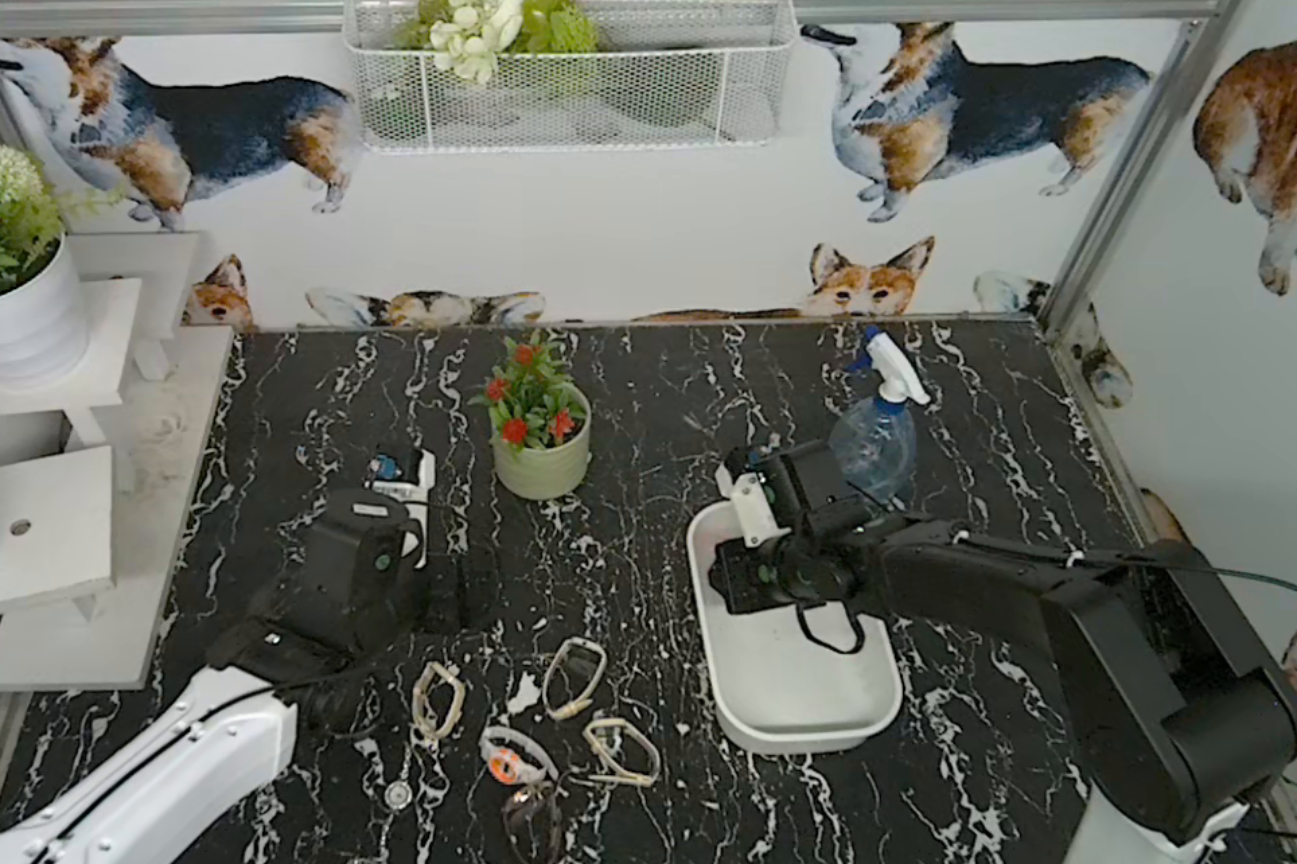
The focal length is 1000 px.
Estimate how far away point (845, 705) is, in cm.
92.8
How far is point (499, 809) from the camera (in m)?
0.854
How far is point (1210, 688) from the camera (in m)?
0.502
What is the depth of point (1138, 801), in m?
0.513
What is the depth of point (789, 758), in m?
0.900
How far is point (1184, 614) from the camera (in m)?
0.546
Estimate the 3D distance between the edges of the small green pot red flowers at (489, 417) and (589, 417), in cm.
10.3
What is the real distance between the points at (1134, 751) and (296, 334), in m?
1.000
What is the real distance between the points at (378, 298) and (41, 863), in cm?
88.2
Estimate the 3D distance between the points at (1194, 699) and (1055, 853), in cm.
42.5
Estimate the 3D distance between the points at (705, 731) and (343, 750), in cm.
32.8
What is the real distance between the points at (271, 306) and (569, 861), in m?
0.753
